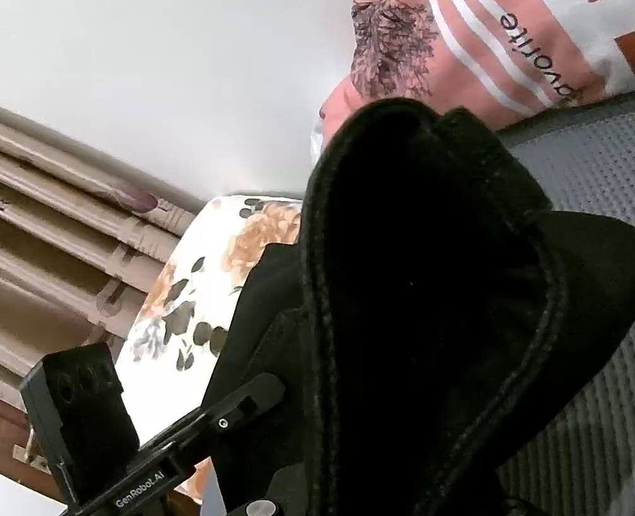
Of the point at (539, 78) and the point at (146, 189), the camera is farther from the point at (146, 189).
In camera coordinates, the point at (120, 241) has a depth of 36.9 in.
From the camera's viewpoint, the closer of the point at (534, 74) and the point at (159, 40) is the point at (534, 74).
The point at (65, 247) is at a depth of 33.8 in.
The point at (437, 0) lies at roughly 7.1 in from the camera.
